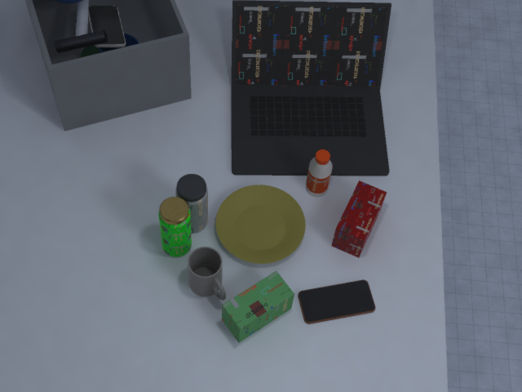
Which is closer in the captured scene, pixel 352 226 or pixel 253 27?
pixel 352 226

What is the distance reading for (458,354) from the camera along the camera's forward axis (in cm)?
270.3

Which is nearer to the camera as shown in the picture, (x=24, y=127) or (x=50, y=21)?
(x=24, y=127)

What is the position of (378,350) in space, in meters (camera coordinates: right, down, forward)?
(0.234, 0.307, 1.699)

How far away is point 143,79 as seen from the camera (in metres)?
1.87

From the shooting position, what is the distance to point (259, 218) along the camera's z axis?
72.21 inches

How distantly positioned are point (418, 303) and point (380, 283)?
0.09 metres

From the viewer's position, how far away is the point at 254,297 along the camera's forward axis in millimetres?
1662

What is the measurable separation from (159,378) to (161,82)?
0.66 metres

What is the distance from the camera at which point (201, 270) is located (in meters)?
1.76

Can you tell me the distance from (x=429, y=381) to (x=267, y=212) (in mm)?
486

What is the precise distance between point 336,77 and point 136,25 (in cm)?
51.1

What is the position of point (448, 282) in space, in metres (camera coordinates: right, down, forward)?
(0.620, 0.285, 2.830)

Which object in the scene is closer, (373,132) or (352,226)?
(352,226)

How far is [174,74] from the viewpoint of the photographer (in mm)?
1898

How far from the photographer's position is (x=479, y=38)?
11.092 ft

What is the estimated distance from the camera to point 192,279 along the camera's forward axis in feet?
5.55
